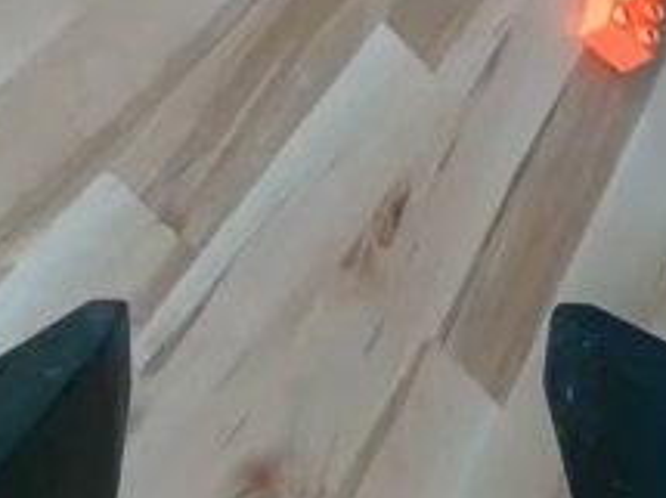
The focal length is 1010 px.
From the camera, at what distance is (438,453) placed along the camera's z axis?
1.235ft

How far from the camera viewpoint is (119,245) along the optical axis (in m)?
0.328

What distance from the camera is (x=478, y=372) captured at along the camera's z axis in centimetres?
39.7

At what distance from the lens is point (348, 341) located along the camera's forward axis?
36.8 cm

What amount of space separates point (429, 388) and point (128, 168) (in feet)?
0.454

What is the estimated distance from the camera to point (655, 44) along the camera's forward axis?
0.486 m

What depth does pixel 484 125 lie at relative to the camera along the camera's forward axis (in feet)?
1.433

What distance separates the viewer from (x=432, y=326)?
0.391m

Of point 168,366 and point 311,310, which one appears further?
point 311,310

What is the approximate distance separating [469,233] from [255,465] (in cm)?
13.8

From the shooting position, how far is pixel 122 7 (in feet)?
1.156

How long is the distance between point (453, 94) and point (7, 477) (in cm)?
38.0

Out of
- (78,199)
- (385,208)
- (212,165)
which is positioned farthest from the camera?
(385,208)

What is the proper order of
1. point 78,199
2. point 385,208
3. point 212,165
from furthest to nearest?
point 385,208 > point 212,165 > point 78,199

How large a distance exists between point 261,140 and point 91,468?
11.32 inches

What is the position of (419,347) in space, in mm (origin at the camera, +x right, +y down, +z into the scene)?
(32, 37, 385)

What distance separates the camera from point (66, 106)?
1.085 ft

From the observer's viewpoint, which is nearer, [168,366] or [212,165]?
[168,366]

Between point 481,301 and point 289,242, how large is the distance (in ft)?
0.292

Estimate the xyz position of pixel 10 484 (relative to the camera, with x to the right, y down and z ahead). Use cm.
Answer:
(-2.2, 1.6, 6.8)

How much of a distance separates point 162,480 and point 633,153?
284mm

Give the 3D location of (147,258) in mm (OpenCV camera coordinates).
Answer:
(-62, 3, 333)

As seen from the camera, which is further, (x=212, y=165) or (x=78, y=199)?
(x=212, y=165)
